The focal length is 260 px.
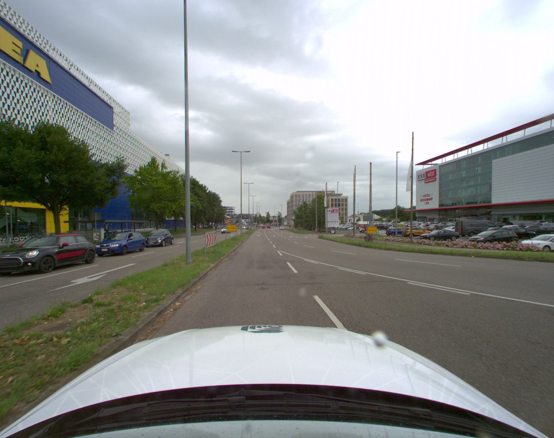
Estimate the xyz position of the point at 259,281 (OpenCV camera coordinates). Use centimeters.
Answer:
(-54, 183, 750)

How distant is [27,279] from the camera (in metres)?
7.86

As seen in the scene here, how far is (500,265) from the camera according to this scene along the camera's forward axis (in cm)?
1121

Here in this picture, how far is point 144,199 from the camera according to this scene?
145 ft

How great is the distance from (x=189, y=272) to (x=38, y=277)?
550 centimetres

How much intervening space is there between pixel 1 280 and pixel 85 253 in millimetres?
3097

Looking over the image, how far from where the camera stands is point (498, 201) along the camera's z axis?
85613 mm

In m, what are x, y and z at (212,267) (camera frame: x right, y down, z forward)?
(-2.44, 1.79, 9.40)

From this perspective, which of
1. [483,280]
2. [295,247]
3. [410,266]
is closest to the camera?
[483,280]

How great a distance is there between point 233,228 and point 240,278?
636 inches

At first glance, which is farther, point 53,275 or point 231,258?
point 231,258

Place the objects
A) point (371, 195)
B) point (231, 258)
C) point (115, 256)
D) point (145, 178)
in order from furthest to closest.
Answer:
1. point (145, 178)
2. point (371, 195)
3. point (115, 256)
4. point (231, 258)

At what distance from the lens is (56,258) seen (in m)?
9.29

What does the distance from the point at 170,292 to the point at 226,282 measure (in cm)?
222

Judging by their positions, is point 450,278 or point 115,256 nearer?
point 450,278

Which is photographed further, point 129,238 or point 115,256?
point 129,238

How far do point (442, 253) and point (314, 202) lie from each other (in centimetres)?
5313

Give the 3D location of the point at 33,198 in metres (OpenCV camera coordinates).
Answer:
(-22.51, -1.90, 22.07)

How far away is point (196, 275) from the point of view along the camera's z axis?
732cm

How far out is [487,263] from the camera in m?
11.8

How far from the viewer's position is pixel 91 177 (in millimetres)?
21090

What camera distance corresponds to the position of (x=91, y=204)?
24.7 m

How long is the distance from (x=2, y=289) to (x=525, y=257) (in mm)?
20188
